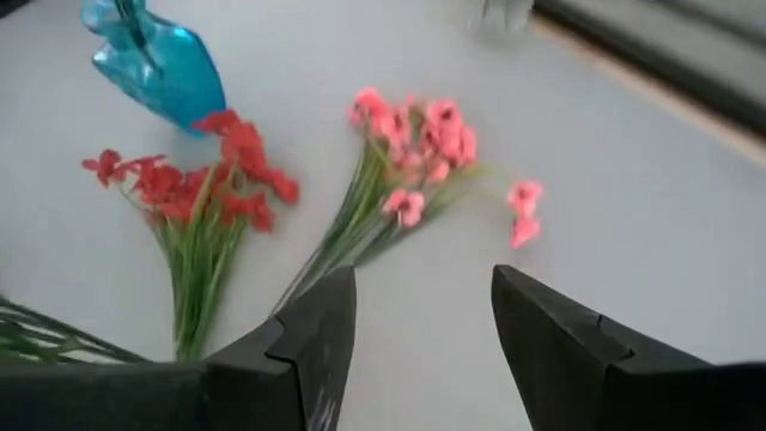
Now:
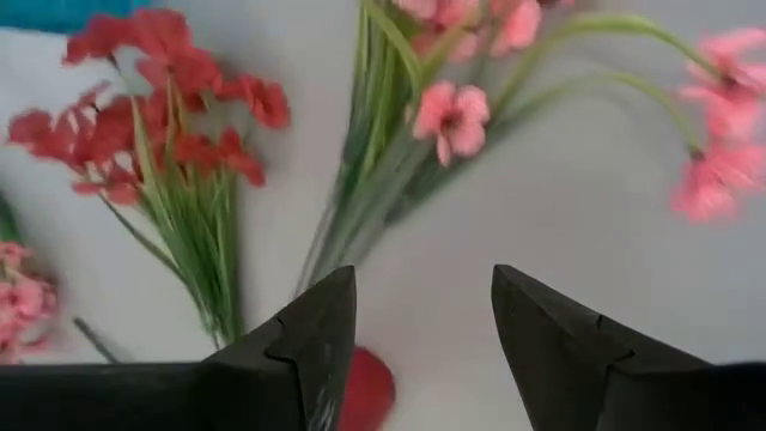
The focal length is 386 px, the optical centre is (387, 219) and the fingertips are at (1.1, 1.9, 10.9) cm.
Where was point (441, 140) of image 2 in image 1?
[399, 213]
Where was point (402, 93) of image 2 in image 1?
[379, 189]
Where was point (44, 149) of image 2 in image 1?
[109, 178]
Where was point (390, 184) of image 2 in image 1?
[363, 238]
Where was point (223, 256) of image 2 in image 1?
[215, 279]
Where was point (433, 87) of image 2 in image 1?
[397, 190]
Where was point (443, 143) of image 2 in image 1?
[400, 215]
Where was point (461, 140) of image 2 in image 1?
[408, 217]
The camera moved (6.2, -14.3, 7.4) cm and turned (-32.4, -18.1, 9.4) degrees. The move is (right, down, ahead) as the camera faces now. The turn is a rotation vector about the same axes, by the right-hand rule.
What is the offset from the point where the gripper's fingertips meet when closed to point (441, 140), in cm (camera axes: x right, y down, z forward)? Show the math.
In image 1: (399, 213)
Lens distortion: small
Without the rotation = (399, 213) rotated by (32.4, 18.1, -9.4) degrees = (523, -60)
Disparity in y = -60 - 140 = -200 px
Pixels from centre = -60 - 219 = -279 px
Depth = (focal length * move down - pixels from centre * move ahead) / disparity = (386 * (-14.3) - (-279) * 7.4) / (-200) = (-5519.8 - (-2064.6)) / (-200) = -3455.2 / (-200) = 17.3 cm
Right of the camera = (x - centre x) * depth / focal length = (441 - 387) * 17.3 / 386 = 2.4 cm
Down from the camera = (y - centre y) * depth / focal length = (140 - 219) * 17.3 / 386 = -3.5 cm
Offset = (right, down, depth) - fingertips = (2.4, -3.5, 17.3) - (1.1, 1.9, 10.9) = (1.3, -5.4, 6.4) cm
If I closed now, would that point be between the fingertips? no
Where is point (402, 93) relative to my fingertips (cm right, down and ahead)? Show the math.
In image 1: (379, 189)
Lens distortion: small
Without the rotation = (379, 189) rotated by (32.4, 18.1, -9.4) degrees = (493, -90)
Disparity in y = -90 - 93 = -183 px
Pixels from centre = -90 - 219 = -309 px
Depth = (focal length * move down - pixels from centre * move ahead) / disparity = (386 * (-14.3) - (-309) * 7.4) / (-183) = (-5519.8 - (-2286.6)) / (-183) = -3233.2 / (-183) = 17.7 cm
Right of the camera = (x - centre x) * depth / focal length = (402 - 387) * 17.7 / 386 = 0.7 cm
Down from the camera = (y - centre y) * depth / focal length = (93 - 219) * 17.7 / 386 = -5.8 cm
Offset = (right, down, depth) - fingertips = (0.7, -5.8, 17.7) - (1.1, 1.9, 10.9) = (-0.4, -7.7, 6.8) cm
If I closed now, would that point be between the fingertips? no
